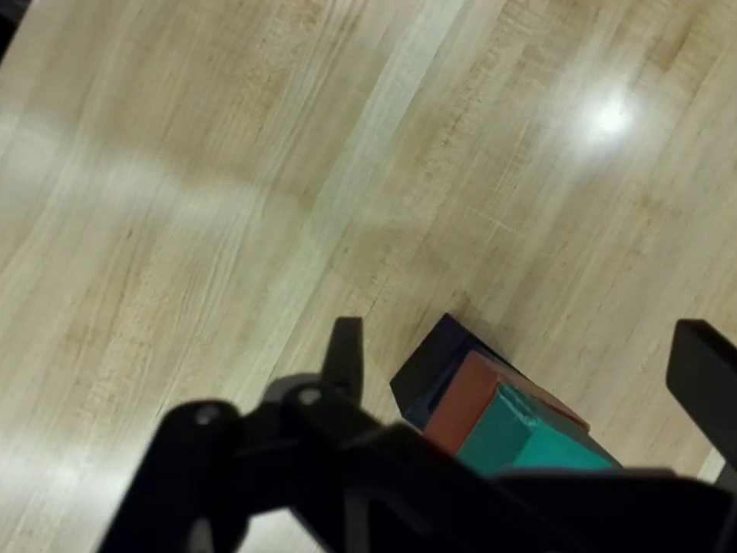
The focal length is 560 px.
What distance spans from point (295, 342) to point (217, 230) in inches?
3.69

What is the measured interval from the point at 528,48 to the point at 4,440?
0.44 meters

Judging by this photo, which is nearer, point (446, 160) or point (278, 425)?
point (278, 425)

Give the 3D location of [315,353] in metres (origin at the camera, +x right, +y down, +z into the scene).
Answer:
(-0.037, 0.055, 0.404)

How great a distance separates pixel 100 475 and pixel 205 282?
152 mm

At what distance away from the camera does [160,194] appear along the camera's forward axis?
0.38 metres

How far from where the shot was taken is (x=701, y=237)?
41.3cm

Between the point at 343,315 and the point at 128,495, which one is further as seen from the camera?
the point at 343,315

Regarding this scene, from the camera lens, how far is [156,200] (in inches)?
15.02

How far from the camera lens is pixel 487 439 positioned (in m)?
0.22

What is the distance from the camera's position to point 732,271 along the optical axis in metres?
0.42

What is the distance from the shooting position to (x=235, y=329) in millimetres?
397

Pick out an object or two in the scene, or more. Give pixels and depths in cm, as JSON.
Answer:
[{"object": "green cube", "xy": [510, 434], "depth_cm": 21.0}]

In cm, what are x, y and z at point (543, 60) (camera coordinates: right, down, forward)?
(12.3, -15.2, 38.8)

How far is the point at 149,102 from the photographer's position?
373mm

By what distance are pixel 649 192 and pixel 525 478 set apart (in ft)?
1.24

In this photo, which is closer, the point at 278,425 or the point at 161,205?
the point at 278,425

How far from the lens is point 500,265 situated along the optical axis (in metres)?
0.41
